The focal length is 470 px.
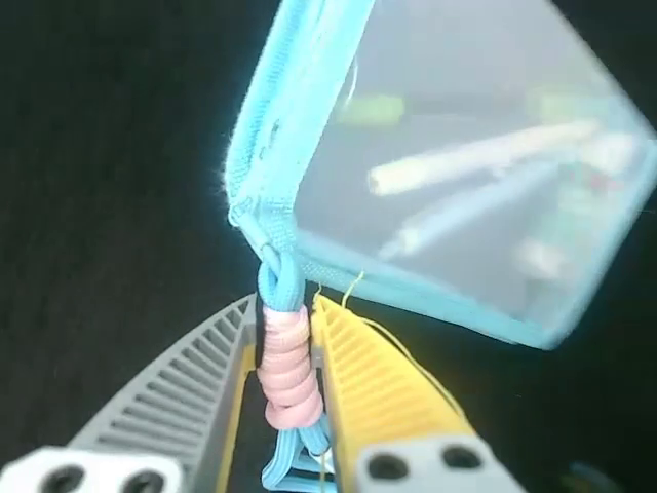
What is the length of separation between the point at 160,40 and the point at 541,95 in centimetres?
20.3

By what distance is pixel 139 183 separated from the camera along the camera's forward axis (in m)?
0.256

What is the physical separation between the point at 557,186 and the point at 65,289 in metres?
0.270

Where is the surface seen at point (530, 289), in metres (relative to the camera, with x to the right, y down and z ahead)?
(0.112, 0.026, 0.246)

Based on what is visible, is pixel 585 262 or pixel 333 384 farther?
pixel 585 262

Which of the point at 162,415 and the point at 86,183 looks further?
the point at 86,183

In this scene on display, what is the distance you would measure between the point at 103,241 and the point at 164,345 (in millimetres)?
66

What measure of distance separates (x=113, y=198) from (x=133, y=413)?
0.194 metres

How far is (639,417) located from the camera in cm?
27.2

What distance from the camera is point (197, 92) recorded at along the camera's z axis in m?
0.255

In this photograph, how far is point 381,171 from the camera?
0.750 feet

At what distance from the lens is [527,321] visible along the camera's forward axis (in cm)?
24.9

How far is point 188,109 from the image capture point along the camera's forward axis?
0.255 meters

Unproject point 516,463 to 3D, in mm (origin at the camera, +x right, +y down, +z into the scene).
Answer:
(114, 128, 268)

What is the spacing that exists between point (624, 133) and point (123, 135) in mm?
269

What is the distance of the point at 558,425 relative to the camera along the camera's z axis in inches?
10.60

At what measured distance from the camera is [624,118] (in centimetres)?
25.1

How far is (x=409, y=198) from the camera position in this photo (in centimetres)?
23.2

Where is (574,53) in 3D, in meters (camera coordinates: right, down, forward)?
(0.137, -0.100, 0.250)

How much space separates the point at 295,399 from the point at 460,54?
0.601ft

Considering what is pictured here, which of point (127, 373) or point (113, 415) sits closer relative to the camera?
point (113, 415)
